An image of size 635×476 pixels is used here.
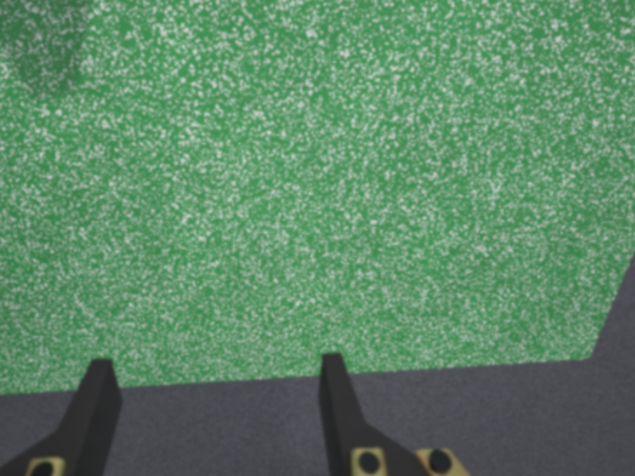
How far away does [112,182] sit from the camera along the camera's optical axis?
0.324 meters

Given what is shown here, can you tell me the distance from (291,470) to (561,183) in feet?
6.541

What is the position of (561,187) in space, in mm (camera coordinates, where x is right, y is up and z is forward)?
(199, 44, 382)

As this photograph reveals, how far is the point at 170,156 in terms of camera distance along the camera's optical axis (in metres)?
0.319

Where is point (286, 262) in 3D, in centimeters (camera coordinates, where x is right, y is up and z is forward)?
(-3.1, -2.1, 39.1)

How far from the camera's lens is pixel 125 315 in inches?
15.86

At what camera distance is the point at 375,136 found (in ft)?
1.093

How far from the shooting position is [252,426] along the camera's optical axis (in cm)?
181.4

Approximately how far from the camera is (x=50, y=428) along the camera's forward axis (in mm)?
1689

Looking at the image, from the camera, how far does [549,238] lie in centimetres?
41.1

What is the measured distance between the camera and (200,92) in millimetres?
294

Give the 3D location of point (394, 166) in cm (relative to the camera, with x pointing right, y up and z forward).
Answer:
(5.9, 5.9, 35.0)

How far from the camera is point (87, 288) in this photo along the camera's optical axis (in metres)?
0.379
